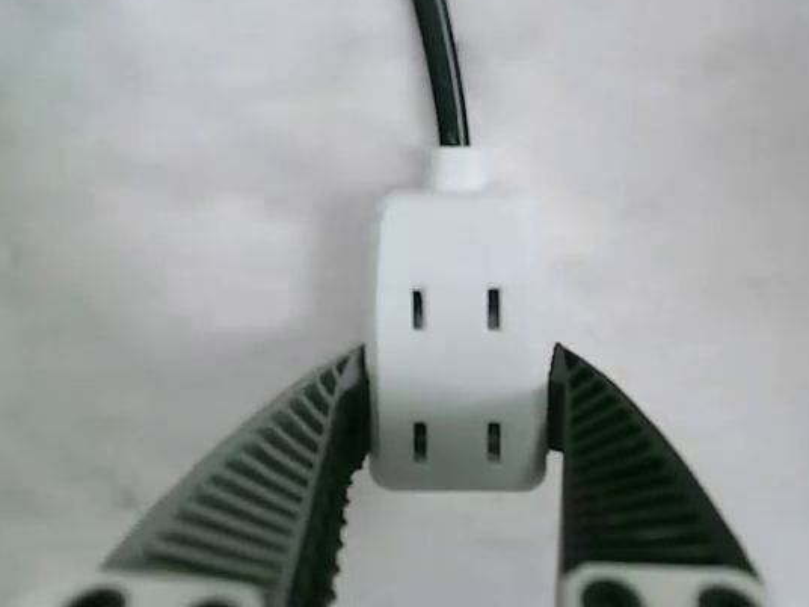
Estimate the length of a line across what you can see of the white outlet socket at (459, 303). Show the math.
Actual size ≈ 4.9 cm
Opposite edges: (459, 191), (459, 489)
Size in the image = 489 - 191 = 298 px
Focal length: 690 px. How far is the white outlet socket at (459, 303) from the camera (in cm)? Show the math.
Depth = focal length × actual size / size in the image = 690 × 4.9 / 298 = 11.3 cm
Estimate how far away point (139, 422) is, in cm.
13.6
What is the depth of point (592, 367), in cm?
11.5
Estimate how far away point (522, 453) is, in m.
0.111
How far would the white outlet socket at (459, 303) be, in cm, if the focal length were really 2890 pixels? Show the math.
Depth = focal length × actual size / size in the image = 2890 × 4.9 / 298 = 47.5 cm
